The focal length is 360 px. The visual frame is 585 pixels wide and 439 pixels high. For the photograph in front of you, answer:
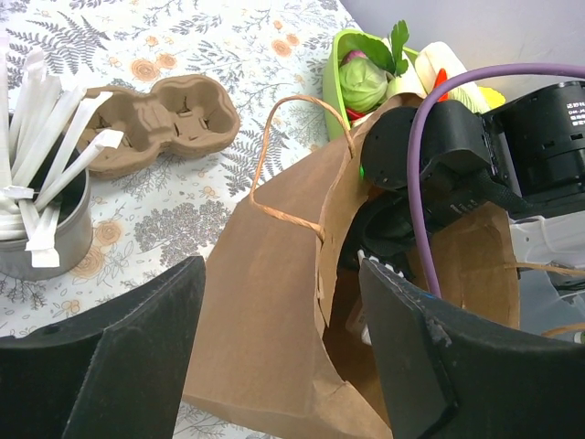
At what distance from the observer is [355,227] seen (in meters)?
0.306

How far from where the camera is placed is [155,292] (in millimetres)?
102

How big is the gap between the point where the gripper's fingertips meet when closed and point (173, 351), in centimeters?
5.6

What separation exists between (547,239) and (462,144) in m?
0.391

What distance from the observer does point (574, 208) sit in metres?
0.235

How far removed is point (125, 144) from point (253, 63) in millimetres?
285

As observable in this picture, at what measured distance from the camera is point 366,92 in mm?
582

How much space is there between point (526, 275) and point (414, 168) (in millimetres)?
743

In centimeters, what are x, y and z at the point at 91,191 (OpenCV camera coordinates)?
(-23.7, -3.8, 43.7)

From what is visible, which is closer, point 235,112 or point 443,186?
point 443,186

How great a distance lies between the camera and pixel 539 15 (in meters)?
0.627

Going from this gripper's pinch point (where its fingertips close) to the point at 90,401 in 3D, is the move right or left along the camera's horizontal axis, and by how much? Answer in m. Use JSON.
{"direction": "left", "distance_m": 0.034}

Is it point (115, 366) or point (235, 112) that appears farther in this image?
point (235, 112)

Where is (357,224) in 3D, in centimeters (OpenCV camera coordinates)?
(6.2, 0.1, 30.5)

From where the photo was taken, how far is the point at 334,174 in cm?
23.5

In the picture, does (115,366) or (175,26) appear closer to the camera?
(115,366)

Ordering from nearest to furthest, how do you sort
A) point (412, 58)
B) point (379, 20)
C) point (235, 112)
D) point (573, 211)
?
point (573, 211) < point (235, 112) < point (412, 58) < point (379, 20)

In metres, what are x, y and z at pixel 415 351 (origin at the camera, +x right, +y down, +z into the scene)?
(0.032, 0.032, 0.089)

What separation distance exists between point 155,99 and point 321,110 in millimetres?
313

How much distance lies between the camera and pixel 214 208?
1.645ft

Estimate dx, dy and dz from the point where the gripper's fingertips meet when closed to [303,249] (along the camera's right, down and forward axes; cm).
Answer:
(1.2, -0.2, 6.4)

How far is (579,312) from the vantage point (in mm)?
836

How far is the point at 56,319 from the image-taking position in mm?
379

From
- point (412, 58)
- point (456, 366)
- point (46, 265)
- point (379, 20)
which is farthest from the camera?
point (379, 20)

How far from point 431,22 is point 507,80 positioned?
19.4 centimetres

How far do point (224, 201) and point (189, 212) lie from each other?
53mm

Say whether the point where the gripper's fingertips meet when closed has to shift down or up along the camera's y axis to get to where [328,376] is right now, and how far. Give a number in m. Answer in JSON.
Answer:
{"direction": "down", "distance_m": 0.055}
